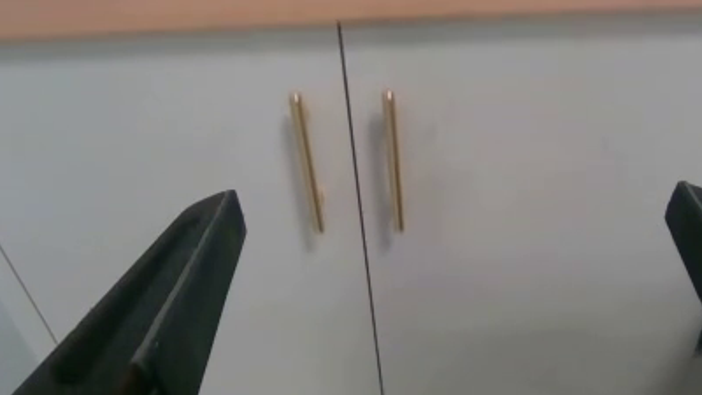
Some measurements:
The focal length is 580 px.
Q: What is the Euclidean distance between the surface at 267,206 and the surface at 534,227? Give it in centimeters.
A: about 27.4 centimeters
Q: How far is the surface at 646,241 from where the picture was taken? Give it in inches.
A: about 22.7 inches
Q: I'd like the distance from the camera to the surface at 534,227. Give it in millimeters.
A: about 579 millimeters
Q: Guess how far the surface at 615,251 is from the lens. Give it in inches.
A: about 23.2 inches
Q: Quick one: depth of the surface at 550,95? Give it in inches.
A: about 19.6 inches
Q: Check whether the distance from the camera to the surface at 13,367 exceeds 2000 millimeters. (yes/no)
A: no
